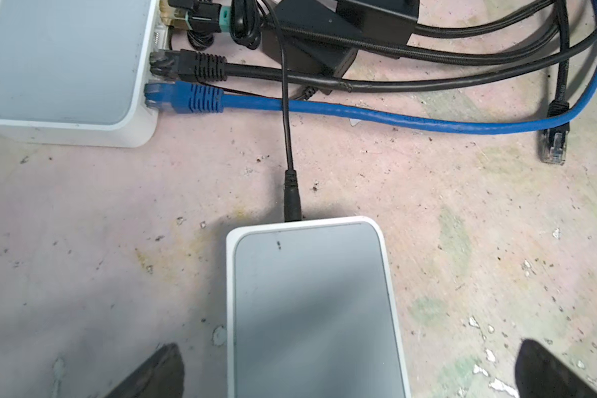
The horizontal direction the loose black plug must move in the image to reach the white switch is left.
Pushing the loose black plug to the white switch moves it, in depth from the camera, closer
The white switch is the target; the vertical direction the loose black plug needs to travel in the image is down.
